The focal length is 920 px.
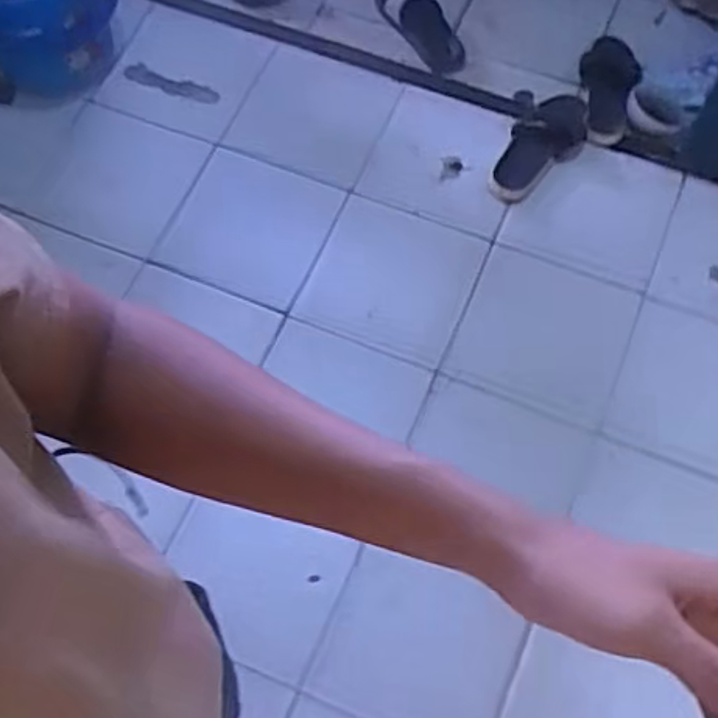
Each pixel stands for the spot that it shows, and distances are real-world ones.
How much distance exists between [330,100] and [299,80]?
82mm

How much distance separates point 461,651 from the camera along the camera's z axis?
1.397 metres

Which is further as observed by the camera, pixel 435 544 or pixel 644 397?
pixel 644 397

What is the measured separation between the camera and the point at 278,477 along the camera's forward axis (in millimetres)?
432

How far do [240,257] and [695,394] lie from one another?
89.4 centimetres

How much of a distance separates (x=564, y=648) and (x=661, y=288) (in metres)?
0.712

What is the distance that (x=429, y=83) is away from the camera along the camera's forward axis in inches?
72.29

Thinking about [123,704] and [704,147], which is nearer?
[123,704]

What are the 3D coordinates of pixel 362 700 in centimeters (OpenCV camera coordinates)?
(0.5, 52.6, 139.5)

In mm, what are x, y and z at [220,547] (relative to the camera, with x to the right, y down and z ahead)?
(-219, 297, 1434)

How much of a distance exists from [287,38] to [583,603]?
171.3 centimetres

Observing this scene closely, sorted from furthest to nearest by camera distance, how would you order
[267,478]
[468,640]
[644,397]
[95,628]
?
[644,397]
[468,640]
[267,478]
[95,628]

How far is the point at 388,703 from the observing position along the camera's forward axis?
1390 millimetres

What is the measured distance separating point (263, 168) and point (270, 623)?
34.46 inches

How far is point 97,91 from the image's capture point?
178.2 cm

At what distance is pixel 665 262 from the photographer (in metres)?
1.732

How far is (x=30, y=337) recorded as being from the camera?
37.8cm

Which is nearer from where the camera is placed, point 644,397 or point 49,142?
point 644,397

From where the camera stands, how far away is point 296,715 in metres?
1.391

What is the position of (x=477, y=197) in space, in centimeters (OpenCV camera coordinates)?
(22.2, -30.3, 173.6)

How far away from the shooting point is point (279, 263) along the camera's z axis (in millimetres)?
1808

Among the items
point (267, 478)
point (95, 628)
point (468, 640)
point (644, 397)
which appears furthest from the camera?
point (644, 397)

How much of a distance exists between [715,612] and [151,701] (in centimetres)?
26.9
